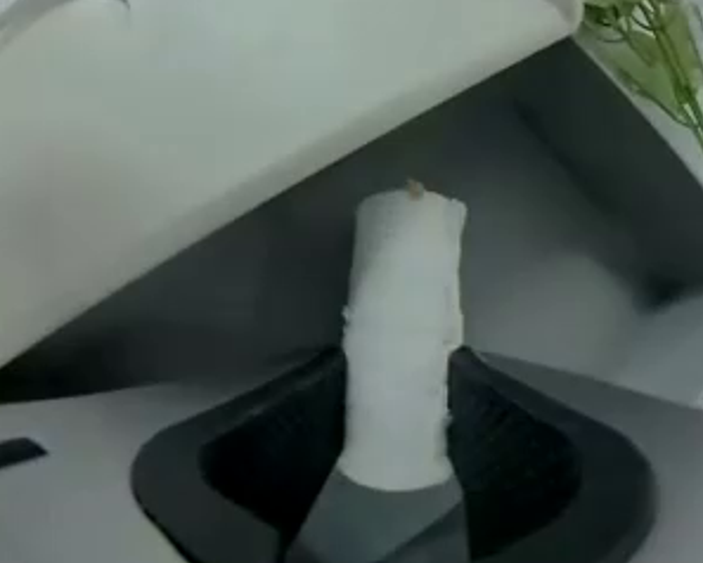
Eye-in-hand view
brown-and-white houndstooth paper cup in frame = No.
small white roll pixel = (x=408, y=296)
